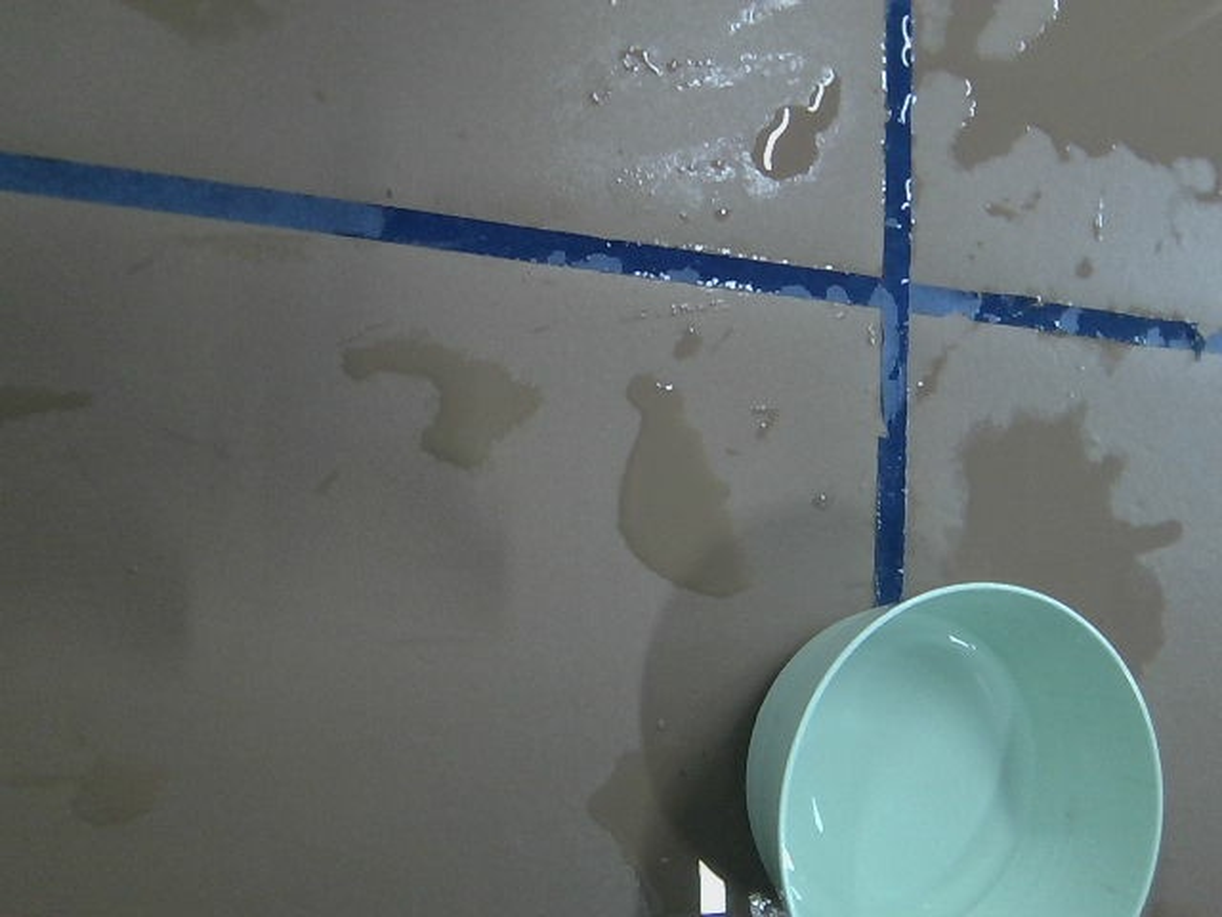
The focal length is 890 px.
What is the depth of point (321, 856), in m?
0.23
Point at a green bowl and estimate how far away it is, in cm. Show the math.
Location: (951, 763)
Edge pixels: (751, 749), (1156, 749)
Size in pixels = 1156 − 751 = 405 px
True size ≈ 11.7 cm
Distance = focal length × true size / size in pixels = 890 × 11.7 / 405 = 25.7 cm
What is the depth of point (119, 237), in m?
0.22
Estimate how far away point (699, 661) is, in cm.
25.9
